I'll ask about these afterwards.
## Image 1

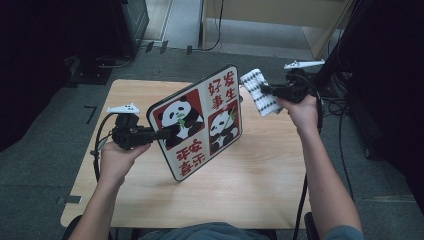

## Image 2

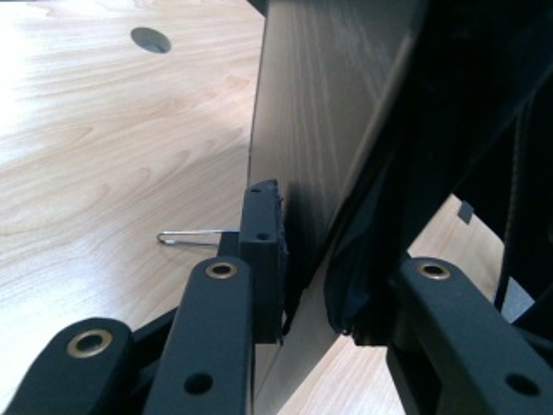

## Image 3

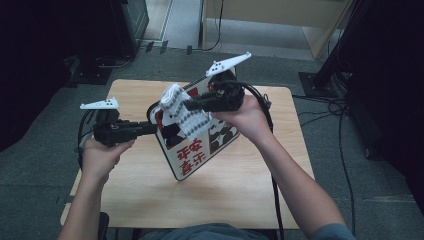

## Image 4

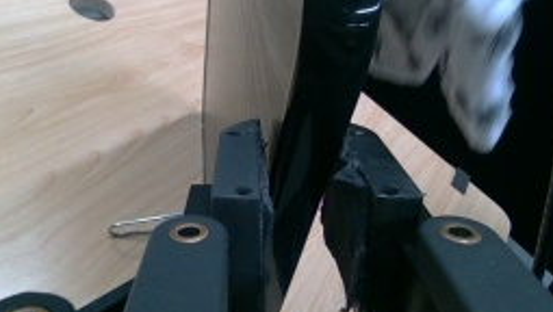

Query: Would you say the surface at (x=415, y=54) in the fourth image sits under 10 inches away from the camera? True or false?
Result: True.
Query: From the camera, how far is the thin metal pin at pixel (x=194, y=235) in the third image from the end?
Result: 12.8 inches or so.
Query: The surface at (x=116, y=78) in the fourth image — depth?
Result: The depth is 17.5 inches.
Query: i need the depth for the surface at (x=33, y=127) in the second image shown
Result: Estimated at 12.3 inches.
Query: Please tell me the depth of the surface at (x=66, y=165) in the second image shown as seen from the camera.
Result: About 12.0 inches from the camera.
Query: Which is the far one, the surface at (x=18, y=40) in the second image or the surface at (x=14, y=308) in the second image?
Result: Looks like the surface at (x=18, y=40) in the second image.
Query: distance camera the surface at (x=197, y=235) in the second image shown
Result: 12.8 inches, roughly.
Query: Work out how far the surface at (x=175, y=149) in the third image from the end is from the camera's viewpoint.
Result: Looks like 14.6 inches.
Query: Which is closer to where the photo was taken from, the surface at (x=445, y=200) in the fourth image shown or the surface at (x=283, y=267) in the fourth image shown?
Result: The surface at (x=283, y=267) in the fourth image shown, it seems.
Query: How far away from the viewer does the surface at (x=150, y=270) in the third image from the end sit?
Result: 11.4 inches, roughly.
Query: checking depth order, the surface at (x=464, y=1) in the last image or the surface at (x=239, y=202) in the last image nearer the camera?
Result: It looks like the surface at (x=239, y=202) in the last image is nearer.
